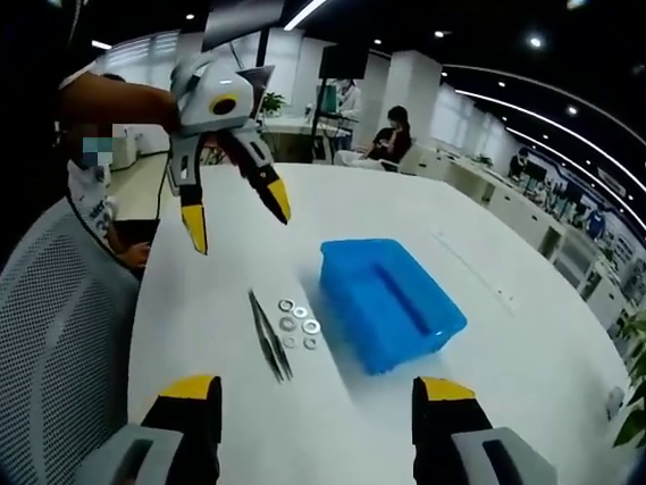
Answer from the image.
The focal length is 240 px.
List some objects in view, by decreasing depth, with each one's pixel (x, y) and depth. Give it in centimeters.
1. green potted plant: [273, 102], 243.7 cm
2. blue plastic bin: [393, 312], 29.5 cm
3. metal washer: [286, 304], 28.1 cm
4. metal washer: [310, 326], 26.2 cm
5. metal washer: [287, 324], 25.9 cm
6. metal tweezers: [273, 350], 23.0 cm

